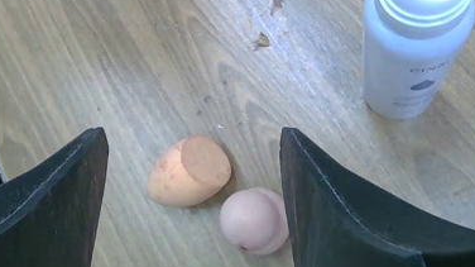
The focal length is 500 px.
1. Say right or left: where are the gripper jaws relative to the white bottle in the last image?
left
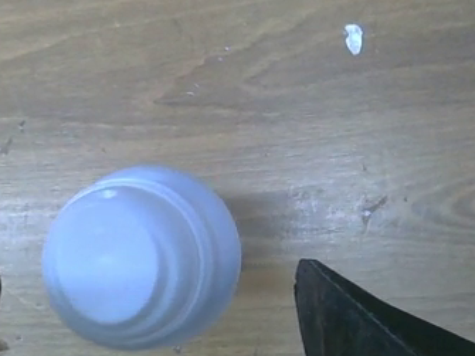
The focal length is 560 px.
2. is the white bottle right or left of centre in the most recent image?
left
